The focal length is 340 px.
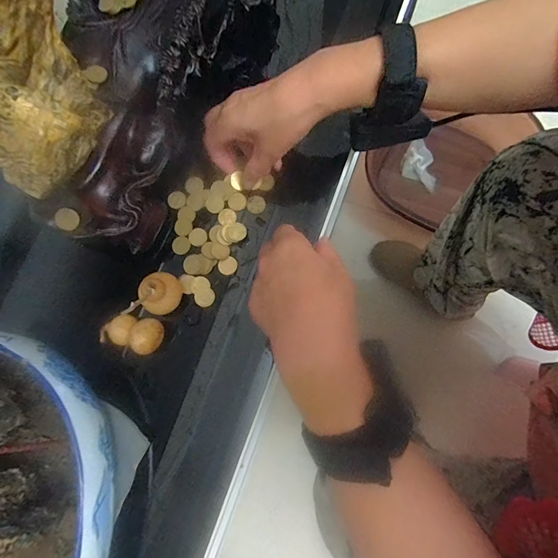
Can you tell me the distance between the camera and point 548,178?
30.1cm

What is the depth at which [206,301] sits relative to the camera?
0.35 metres

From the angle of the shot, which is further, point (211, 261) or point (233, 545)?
point (233, 545)

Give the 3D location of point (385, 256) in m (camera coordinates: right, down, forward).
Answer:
(0.240, -0.052, 0.770)

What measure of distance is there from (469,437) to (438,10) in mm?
1156

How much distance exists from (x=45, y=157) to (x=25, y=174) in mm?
23

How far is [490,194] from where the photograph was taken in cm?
36.4

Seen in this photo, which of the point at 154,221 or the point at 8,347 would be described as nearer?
the point at 8,347

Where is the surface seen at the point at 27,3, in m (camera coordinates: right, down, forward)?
(-0.171, -0.187, 0.231)

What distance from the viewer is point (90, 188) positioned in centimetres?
30.9

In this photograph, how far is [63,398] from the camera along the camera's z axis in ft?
0.93

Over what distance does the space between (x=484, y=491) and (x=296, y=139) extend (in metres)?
0.34

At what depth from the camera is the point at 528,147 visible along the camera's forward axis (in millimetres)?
324

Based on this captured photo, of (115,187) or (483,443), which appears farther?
(483,443)

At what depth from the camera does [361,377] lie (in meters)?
0.21

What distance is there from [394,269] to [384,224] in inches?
5.01

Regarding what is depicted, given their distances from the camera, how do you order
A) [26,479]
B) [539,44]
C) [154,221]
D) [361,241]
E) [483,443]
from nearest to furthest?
[539,44]
[26,479]
[154,221]
[483,443]
[361,241]

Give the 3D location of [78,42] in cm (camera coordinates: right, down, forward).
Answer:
(-19.9, -23.5, 33.8)

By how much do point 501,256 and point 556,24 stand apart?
0.24 m

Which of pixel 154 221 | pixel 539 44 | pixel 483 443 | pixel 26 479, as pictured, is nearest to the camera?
pixel 539 44

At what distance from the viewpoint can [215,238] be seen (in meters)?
0.36

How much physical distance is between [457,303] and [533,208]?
0.35 m

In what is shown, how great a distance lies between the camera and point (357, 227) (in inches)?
32.66
